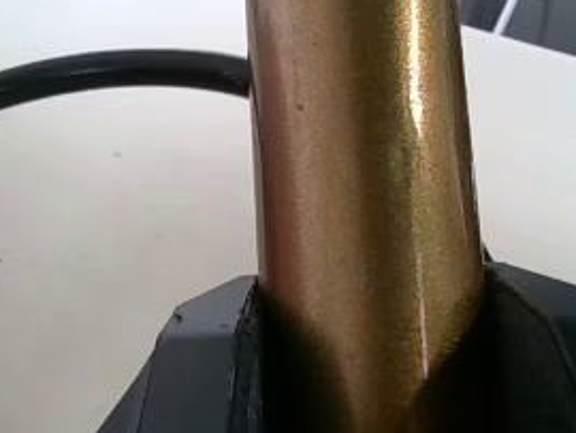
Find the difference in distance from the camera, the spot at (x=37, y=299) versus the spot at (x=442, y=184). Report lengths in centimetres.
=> 18.6
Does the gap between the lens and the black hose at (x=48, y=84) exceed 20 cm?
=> Nope.
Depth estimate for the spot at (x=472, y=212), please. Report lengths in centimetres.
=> 9.4
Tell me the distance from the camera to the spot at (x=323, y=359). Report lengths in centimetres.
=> 8.6
